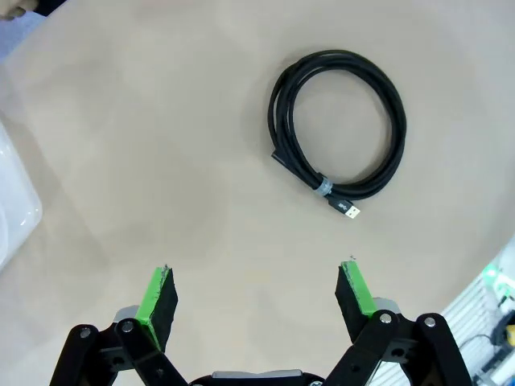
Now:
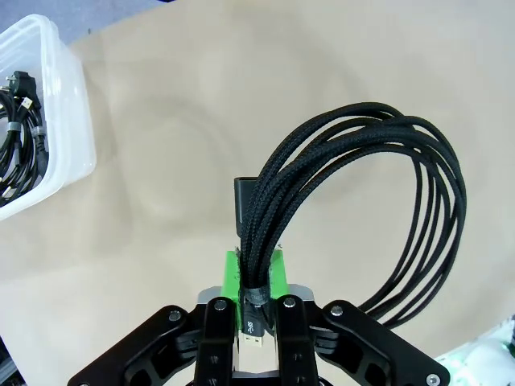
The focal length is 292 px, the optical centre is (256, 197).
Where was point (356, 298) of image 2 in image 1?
[381, 246]
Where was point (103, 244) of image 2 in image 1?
[86, 293]
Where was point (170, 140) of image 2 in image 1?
[112, 149]
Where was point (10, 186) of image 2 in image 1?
out of view
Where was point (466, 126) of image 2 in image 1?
[427, 28]
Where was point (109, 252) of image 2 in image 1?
[96, 298]
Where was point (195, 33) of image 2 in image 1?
[102, 23]
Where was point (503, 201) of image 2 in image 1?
[489, 94]
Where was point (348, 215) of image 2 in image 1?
[341, 159]
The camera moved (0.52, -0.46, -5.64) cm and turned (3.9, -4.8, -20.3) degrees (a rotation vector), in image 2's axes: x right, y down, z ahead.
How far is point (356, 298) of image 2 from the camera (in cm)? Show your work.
In image 1: (381, 246)
Lens distortion: too large to triangulate
Depth ~ 34.6 cm
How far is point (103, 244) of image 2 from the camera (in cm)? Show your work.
In image 1: (86, 293)
Lens distortion: too large to triangulate
Depth ~ 34.0 cm
